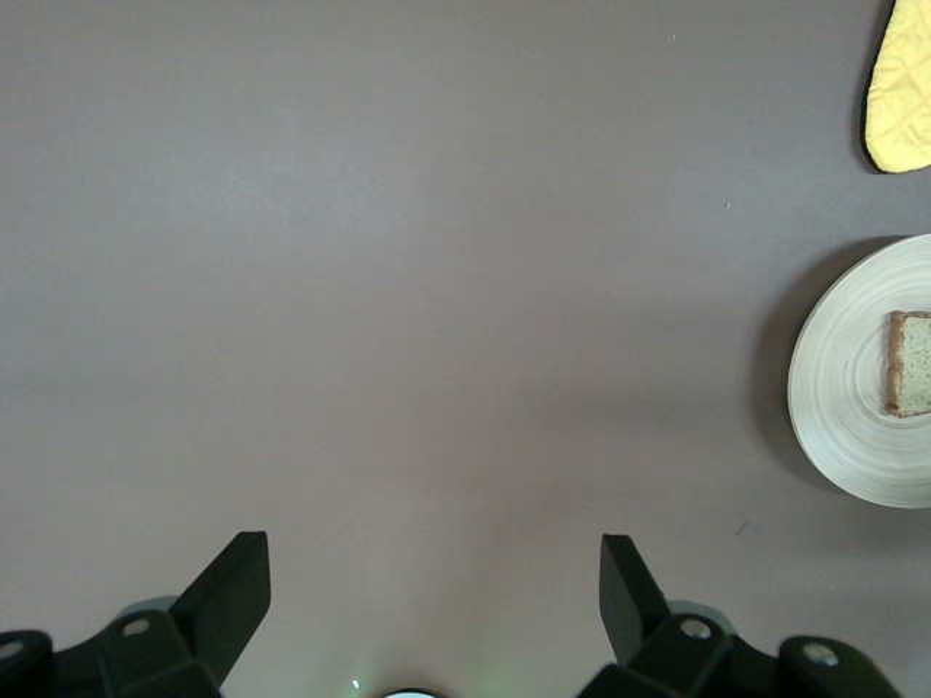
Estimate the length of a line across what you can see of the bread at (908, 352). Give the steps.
Physical size ≈ 11.7 cm
Opposite edges: (908, 313), (908, 416)
Apparent size = 416 - 313 = 103 px
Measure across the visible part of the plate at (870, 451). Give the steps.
Physical size ≈ 26.3 cm
Opposite edges: (859, 263), (859, 496)
Apparent size = 496 - 263 = 233 px
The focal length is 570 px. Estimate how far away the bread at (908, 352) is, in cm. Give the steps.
Distance = focal length × physical size / apparent size = 570 × 11.7 / 103 = 64.7 cm
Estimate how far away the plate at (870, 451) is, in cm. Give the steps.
Distance = focal length × physical size / apparent size = 570 × 26.3 / 233 = 64.3 cm
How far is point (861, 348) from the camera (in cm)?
60.8
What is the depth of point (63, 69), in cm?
58.8
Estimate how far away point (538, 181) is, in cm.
60.0
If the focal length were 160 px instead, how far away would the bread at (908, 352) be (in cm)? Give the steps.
Distance = focal length × physical size / apparent size = 160 × 11.7 / 103 = 18.2 cm
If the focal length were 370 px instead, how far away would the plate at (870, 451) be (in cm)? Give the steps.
Distance = focal length × physical size / apparent size = 370 × 26.3 / 233 = 41.8 cm
